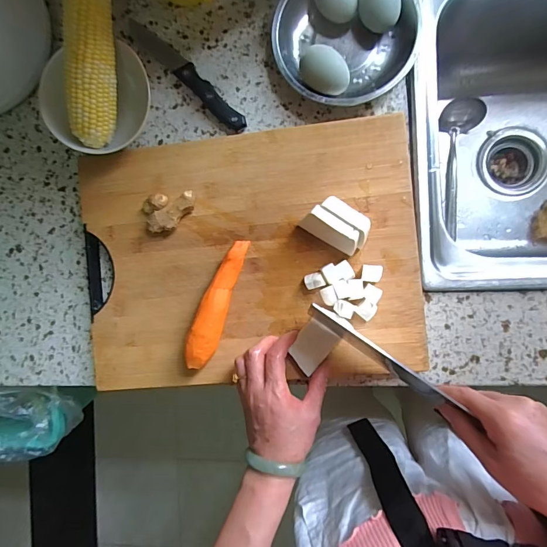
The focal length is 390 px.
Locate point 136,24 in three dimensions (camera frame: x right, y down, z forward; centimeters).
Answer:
(-17.6, -31.9, 49.6)

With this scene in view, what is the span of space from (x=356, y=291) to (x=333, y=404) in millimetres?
534

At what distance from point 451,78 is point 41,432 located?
0.85 meters

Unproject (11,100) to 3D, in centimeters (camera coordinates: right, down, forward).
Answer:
(-33.0, -21.8, 48.7)

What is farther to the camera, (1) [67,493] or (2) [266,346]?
(1) [67,493]

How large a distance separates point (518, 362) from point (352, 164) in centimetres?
29.6

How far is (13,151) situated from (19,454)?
43.0 centimetres

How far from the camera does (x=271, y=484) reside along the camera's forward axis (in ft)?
1.24

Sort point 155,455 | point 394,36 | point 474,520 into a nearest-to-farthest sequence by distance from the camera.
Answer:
1. point 474,520
2. point 394,36
3. point 155,455

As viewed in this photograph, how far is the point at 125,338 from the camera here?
1.548 feet

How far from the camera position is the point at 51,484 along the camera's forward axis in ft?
4.39

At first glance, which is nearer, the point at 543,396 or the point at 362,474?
the point at 362,474

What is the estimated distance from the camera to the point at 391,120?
1.432 feet

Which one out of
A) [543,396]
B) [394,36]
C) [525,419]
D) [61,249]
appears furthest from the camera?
[543,396]

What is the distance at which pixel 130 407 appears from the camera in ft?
4.25

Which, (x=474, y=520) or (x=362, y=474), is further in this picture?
(x=362, y=474)

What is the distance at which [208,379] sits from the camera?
0.46 m

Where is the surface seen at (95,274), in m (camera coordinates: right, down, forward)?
(-0.227, 0.002, 0.494)

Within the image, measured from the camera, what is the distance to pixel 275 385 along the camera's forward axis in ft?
1.27

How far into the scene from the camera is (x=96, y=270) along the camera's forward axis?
19.53 inches

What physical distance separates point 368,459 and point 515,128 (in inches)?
22.55

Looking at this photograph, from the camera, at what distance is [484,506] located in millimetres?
351

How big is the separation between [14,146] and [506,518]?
697mm
